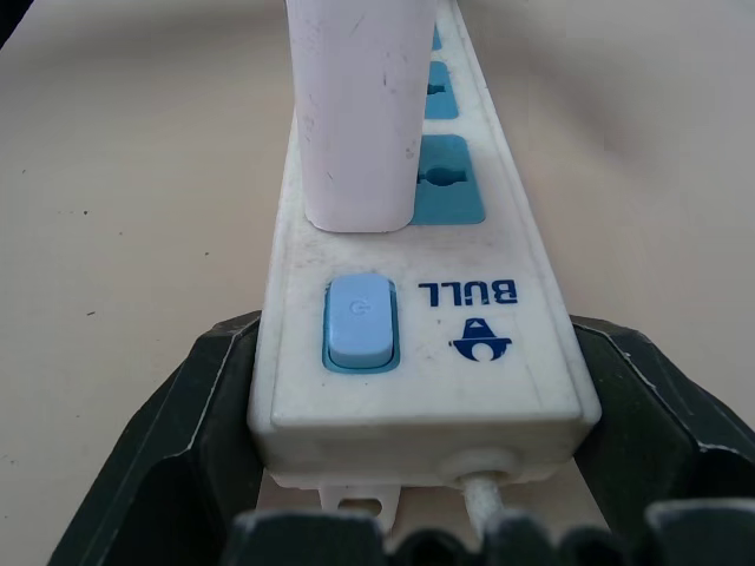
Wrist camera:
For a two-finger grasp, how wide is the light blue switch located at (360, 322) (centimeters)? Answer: 1.1 centimeters
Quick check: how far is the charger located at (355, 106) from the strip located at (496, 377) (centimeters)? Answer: 4.9 centimeters
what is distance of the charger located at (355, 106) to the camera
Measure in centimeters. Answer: 7.5 centimeters
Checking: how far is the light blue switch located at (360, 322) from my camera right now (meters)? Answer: 0.077 meters
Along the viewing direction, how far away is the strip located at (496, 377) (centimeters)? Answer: 7.4 centimeters
